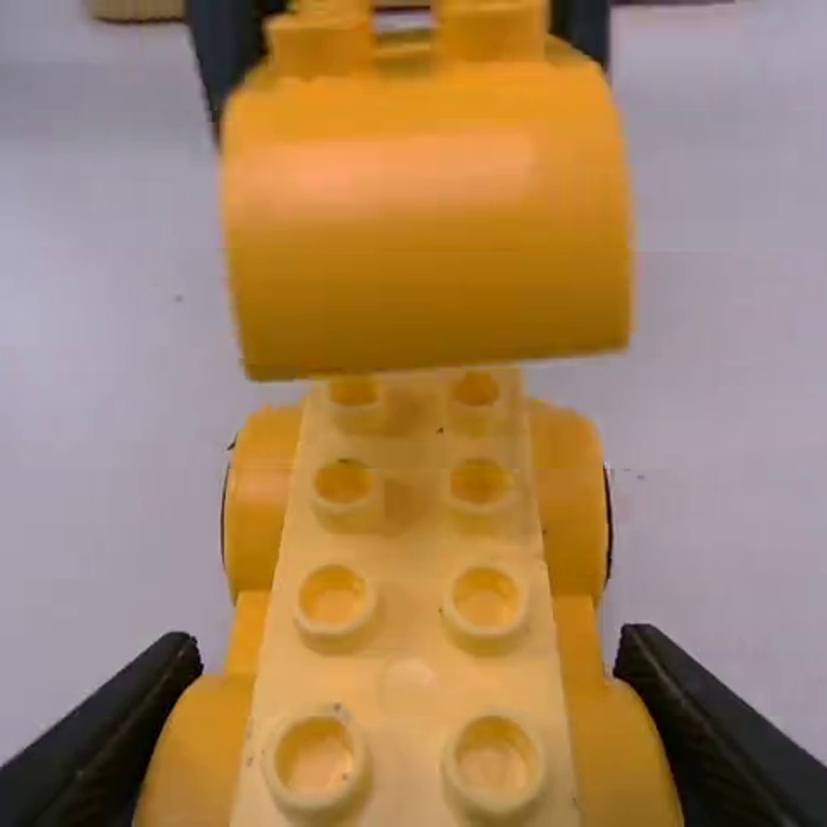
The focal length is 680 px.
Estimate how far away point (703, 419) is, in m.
0.145
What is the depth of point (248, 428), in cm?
10.2
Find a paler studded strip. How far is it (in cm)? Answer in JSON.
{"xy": [410, 588], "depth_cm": 7.5}
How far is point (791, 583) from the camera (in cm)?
11.7
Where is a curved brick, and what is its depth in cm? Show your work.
Position in the image: (428, 226)
Opposite edges: (221, 196), (626, 162)
Size in pixels = √((626 - 221)² + (196 - 162)²) = 406 px
Real size ≈ 3.1 cm
Depth = focal length · real size / size in pixels = 680 · 3.1 / 406 = 5.2 cm
